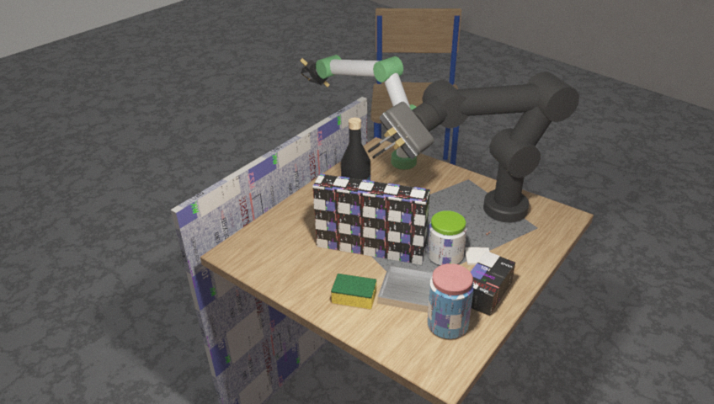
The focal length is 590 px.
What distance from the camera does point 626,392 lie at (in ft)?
6.827

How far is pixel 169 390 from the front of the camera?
212.2 centimetres

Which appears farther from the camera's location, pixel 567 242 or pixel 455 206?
pixel 455 206

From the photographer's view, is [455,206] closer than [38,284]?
Yes

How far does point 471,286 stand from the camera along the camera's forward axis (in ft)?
3.901

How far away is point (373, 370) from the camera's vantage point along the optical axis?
217.6cm

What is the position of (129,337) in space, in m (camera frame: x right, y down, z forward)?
(-0.897, 0.532, 2.329)

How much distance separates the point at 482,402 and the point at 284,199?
3.315ft

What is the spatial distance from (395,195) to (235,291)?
63.3 centimetres

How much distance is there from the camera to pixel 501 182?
1.541m

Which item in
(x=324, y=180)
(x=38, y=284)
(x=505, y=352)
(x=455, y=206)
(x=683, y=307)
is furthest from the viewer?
(x=38, y=284)

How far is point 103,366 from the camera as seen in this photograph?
7.261ft

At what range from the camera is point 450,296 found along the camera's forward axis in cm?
117.8

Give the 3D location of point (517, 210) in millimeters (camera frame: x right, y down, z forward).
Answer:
(422, 23, 1557)

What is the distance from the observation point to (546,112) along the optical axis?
4.615ft

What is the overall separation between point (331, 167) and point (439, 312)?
800 mm

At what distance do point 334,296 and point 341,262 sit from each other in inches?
5.74
